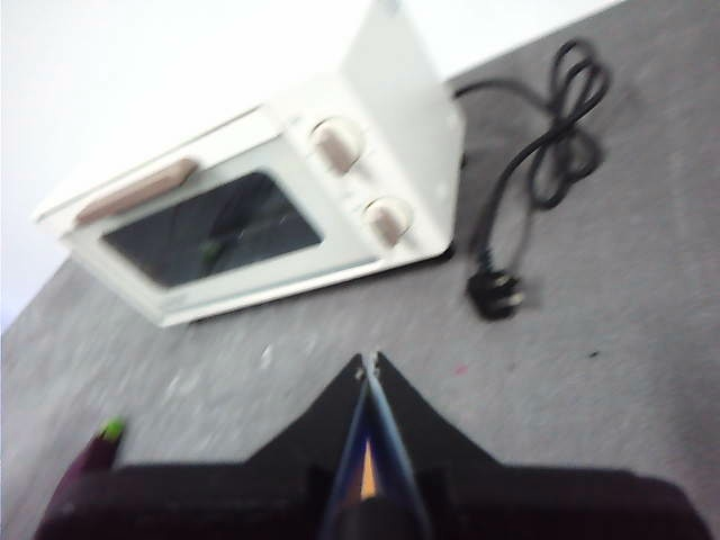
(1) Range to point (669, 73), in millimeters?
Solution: 479
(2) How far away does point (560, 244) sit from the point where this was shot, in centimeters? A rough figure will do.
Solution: 40
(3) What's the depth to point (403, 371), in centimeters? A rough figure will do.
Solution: 39
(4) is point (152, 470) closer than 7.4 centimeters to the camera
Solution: yes
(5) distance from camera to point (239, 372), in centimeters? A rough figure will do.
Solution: 50
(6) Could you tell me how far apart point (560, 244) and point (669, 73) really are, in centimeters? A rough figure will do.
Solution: 23
